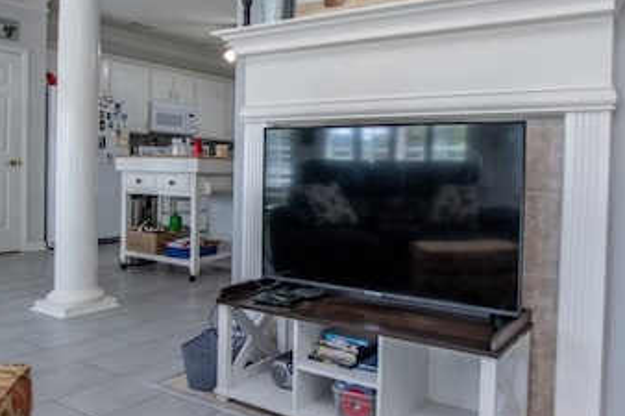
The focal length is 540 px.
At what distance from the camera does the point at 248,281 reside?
2376 mm

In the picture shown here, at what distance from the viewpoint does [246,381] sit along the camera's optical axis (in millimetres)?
2319

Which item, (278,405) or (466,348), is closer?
(466,348)

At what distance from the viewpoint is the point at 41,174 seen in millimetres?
6184

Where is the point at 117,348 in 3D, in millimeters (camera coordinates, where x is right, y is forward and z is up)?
(-982, 2971, -715)

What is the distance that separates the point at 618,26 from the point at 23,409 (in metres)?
2.05

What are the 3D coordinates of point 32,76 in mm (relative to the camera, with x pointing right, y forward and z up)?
(-2879, 5985, 1390)

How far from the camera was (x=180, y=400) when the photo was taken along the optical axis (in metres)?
2.32

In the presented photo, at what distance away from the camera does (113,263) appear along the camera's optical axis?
546 centimetres

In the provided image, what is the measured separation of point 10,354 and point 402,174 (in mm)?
2239

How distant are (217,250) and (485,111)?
3.45 metres

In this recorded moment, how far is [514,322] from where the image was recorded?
171cm

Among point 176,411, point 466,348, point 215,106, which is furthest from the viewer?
point 215,106

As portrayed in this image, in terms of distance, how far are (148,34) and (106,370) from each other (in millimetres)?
5308

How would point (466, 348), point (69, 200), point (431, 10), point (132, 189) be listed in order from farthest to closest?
point (132, 189) → point (69, 200) → point (431, 10) → point (466, 348)

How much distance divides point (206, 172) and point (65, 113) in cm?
132

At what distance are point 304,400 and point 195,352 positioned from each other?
542 millimetres

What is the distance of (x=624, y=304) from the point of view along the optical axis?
1.70 m

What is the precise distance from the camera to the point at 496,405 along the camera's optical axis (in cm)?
160

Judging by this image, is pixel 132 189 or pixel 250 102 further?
pixel 132 189

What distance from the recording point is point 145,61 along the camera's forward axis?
6.98 m

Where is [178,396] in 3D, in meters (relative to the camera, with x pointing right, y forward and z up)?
(-0.53, 2.35, -0.77)

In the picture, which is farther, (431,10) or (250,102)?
(250,102)
